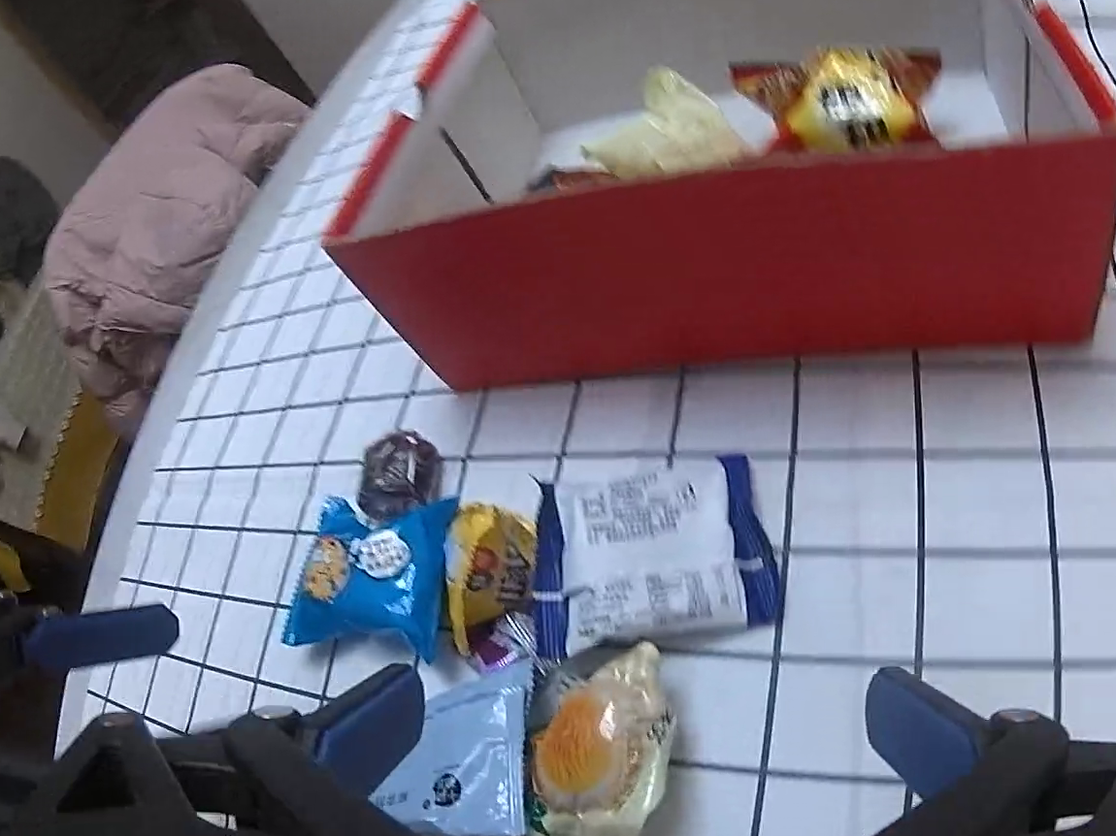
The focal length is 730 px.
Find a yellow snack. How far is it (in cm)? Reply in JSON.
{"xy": [487, 541], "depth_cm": 23.9}
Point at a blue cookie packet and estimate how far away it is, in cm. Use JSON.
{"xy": [460, 778], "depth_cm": 22.0}
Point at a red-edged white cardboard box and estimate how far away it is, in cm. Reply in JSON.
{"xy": [983, 235], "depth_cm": 19.6}
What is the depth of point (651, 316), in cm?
26.2
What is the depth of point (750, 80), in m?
0.300
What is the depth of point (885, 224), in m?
0.200
